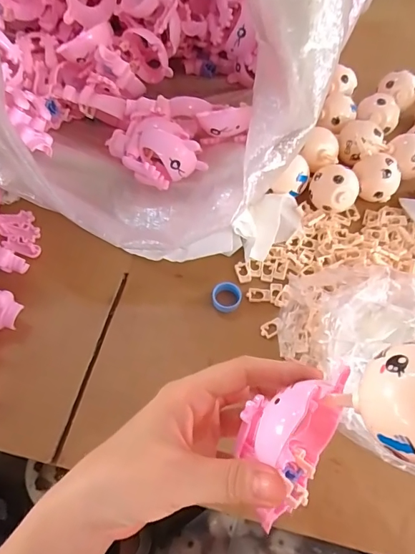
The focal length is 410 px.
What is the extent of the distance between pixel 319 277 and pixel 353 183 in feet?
0.34

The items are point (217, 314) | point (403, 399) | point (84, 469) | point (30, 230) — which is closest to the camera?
point (403, 399)

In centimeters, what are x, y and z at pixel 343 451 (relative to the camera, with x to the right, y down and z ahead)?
(10.8, 13.9, 33.0)

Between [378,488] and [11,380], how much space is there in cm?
31.0

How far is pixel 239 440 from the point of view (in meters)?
0.23

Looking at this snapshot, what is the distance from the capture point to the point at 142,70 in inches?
20.03

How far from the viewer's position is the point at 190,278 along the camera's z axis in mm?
399

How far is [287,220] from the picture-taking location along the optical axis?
426mm

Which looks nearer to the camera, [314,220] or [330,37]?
[330,37]

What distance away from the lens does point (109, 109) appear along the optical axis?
1.528 feet

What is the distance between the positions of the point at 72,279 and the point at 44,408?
122 millimetres

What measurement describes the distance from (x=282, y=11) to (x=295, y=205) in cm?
17.3

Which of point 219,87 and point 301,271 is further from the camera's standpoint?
point 219,87

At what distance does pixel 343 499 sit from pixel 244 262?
0.710ft

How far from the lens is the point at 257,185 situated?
1.140ft

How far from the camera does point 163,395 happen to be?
0.765 ft

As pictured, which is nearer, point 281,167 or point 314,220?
point 281,167

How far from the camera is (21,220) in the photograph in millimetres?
424

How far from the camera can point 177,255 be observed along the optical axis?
15.70 inches

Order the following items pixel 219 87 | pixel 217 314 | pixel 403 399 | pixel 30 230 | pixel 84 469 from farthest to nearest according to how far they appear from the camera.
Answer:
pixel 219 87 > pixel 30 230 > pixel 217 314 > pixel 84 469 > pixel 403 399

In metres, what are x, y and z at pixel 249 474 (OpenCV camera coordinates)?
(0.020, 0.095, 0.200)

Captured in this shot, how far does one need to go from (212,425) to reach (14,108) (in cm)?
34.8

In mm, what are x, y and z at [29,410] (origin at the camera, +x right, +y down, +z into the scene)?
(-146, 110, 340)
